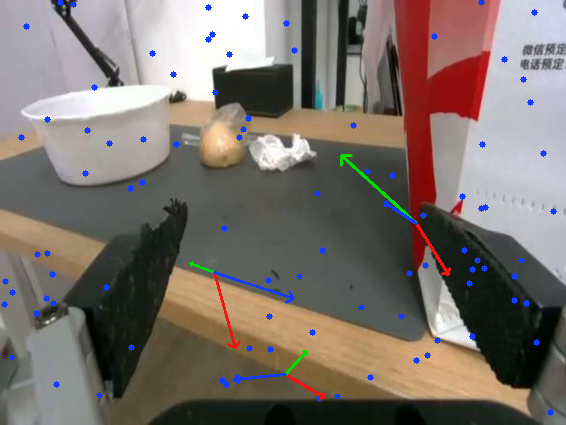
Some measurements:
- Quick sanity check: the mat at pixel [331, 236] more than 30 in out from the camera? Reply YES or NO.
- NO
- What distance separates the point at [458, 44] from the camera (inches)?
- 7.3 in
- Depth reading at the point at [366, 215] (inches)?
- 14.9 in
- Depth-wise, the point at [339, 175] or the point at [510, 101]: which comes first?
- the point at [510, 101]
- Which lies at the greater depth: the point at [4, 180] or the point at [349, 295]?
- the point at [4, 180]
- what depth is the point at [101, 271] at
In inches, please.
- 3.2 in
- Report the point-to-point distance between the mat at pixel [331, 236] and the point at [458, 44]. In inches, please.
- 7.9 in
